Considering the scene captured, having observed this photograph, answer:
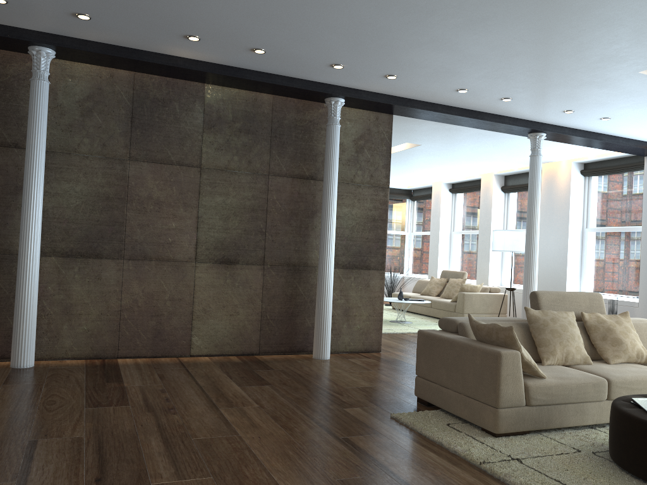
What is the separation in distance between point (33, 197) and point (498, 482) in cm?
444

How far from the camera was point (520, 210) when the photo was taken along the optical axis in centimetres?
1144

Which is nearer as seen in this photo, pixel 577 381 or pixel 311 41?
pixel 577 381

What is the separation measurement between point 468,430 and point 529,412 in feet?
1.38

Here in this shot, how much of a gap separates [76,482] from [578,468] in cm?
270

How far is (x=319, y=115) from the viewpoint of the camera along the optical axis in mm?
6468

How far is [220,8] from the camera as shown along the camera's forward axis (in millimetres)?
4282

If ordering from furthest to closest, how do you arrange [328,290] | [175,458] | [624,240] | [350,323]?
[624,240] > [350,323] > [328,290] > [175,458]

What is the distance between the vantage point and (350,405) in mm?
4358

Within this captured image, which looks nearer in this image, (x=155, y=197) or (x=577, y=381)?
(x=577, y=381)

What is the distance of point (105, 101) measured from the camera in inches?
219

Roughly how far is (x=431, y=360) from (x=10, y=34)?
14.8 ft

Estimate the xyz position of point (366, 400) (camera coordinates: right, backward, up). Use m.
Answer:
(0.35, -4.53, -1.28)

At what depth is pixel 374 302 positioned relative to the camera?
266 inches

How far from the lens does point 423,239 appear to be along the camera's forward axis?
14.6 metres

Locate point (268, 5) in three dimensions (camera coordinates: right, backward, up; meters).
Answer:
(-0.41, -4.18, 1.77)

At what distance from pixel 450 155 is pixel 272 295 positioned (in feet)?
16.3

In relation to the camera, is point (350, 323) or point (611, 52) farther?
point (350, 323)

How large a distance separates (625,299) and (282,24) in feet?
24.3

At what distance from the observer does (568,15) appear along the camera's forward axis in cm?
409

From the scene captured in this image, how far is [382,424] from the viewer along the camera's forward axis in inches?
154

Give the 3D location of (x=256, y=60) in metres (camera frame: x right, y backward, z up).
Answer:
(-0.65, -5.43, 1.76)

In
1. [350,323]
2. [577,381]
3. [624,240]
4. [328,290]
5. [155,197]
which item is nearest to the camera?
[577,381]
